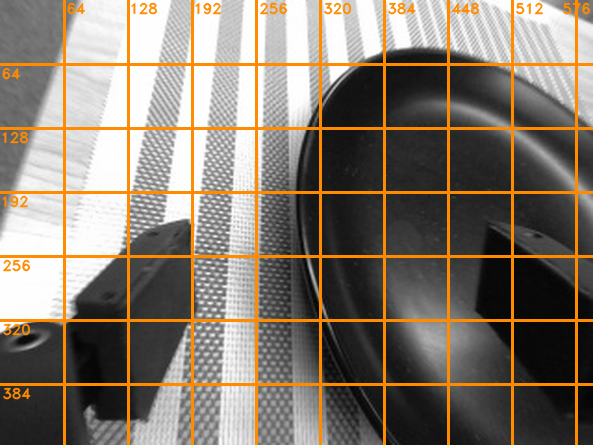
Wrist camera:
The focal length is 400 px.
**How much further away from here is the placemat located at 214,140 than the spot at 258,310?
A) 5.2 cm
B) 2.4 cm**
B)

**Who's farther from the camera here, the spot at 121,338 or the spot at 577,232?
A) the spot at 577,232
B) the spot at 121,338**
A)

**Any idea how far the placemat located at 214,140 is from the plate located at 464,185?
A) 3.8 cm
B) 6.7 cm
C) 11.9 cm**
C)

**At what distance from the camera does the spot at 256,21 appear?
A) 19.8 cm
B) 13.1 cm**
A)

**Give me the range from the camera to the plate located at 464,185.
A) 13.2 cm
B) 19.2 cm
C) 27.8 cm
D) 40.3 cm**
B)

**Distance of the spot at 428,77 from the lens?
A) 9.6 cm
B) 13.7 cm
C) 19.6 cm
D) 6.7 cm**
C)

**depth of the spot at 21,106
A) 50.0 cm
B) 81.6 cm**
B)

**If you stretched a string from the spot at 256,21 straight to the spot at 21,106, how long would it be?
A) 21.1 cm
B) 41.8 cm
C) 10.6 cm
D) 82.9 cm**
D)

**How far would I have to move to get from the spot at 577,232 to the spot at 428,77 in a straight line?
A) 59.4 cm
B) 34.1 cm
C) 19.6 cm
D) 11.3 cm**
D)

